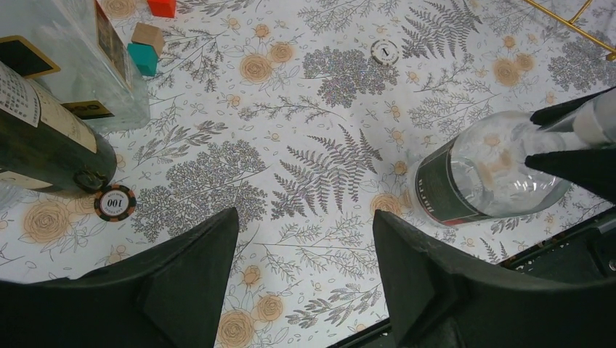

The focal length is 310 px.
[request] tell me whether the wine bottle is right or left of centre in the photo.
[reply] left
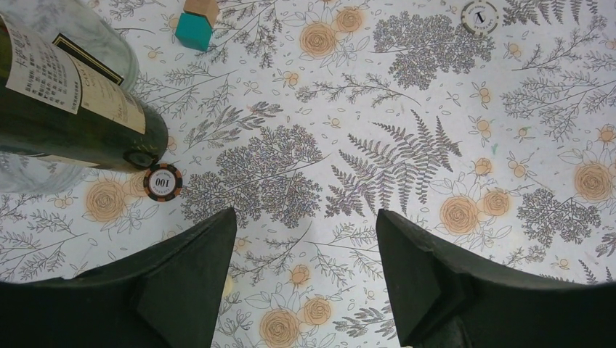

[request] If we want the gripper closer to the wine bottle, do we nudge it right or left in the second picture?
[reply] left
